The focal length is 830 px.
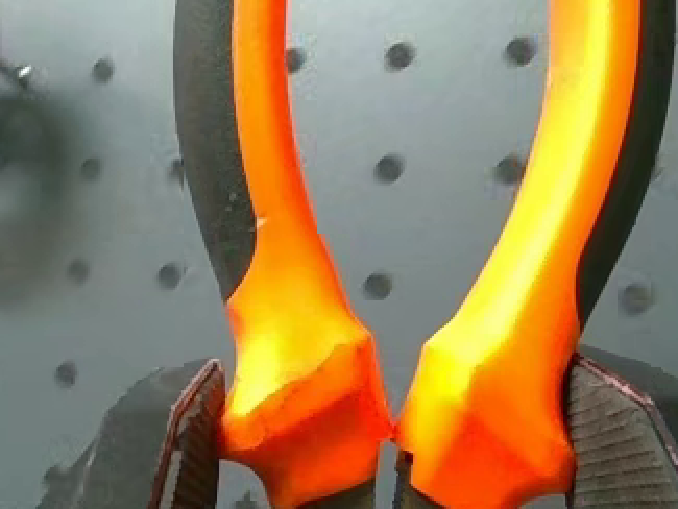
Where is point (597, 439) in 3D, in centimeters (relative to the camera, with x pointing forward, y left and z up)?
(8.4, -2.7, -1.9)

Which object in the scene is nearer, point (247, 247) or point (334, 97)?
point (247, 247)

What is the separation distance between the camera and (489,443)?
0.084 m

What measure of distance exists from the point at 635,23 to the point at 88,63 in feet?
0.591

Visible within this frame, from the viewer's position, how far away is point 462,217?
0.629ft

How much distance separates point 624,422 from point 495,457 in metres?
0.014

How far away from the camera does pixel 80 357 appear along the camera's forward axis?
216mm

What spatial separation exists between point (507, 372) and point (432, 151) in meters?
0.118

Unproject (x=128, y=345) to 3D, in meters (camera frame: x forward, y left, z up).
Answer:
(0.212, 0.056, -0.024)

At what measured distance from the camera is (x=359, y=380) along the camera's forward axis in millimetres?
87

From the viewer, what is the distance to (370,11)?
0.209 m

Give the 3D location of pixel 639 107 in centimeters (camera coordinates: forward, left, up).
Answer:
(8.6, -3.1, 1.5)

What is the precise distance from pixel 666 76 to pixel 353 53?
128 mm

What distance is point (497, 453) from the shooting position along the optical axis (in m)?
0.085

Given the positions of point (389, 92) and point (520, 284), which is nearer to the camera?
point (520, 284)

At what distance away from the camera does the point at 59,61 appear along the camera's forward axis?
0.236m

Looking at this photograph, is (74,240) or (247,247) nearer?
(247,247)

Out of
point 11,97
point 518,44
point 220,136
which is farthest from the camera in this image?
point 11,97

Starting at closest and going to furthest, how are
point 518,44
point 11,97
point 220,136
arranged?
point 220,136
point 518,44
point 11,97

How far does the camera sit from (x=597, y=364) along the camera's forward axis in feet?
0.285

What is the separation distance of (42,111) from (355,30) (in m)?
0.093

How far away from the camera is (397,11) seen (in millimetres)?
207
